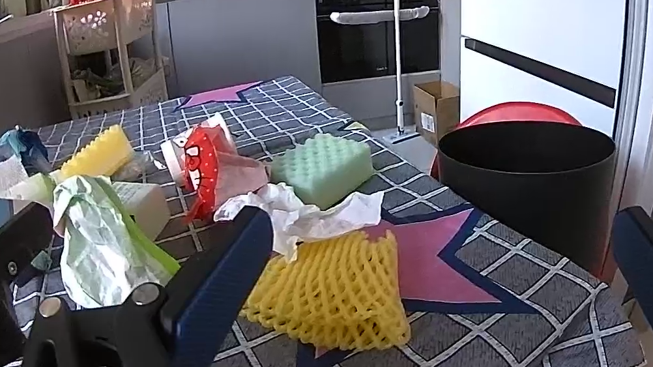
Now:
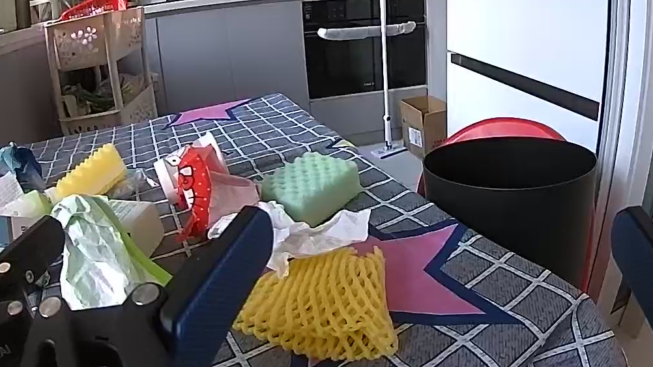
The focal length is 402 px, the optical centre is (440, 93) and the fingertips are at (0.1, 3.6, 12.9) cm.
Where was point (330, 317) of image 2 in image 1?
[339, 304]
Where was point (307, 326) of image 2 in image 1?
[315, 313]
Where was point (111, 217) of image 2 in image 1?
[113, 199]
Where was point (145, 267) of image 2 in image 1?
[147, 251]
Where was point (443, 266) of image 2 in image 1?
[458, 252]
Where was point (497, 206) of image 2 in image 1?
[514, 190]
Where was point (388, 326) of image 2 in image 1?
[400, 315]
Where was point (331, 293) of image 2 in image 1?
[341, 278]
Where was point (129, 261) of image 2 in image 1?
[131, 244]
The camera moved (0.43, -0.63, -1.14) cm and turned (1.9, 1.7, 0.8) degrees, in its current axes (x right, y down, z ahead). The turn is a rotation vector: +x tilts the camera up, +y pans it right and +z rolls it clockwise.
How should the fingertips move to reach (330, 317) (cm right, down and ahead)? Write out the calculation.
In image 1: (339, 304)
Lens distortion: too large to triangulate
Depth ~ 21.8 cm
Right of the camera ~ -7.0 cm
Down from the camera ~ 14.1 cm
From the fingertips = (right, down, depth) - fingertips = (-7.0, 14.1, 21.8) - (0.1, 3.6, 12.9) = (-7.1, 10.5, 8.9) cm
If I closed now, would that point be between the fingertips? no
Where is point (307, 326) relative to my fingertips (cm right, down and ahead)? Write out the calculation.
In image 1: (315, 313)
Lens distortion: too large to triangulate
Depth ~ 21.0 cm
Right of the camera ~ -8.3 cm
Down from the camera ~ 14.5 cm
From the fingertips = (right, down, depth) - fingertips = (-8.3, 14.5, 21.0) - (0.1, 3.6, 12.9) = (-8.4, 10.9, 8.1) cm
If I closed now, would that point be between the fingertips? no
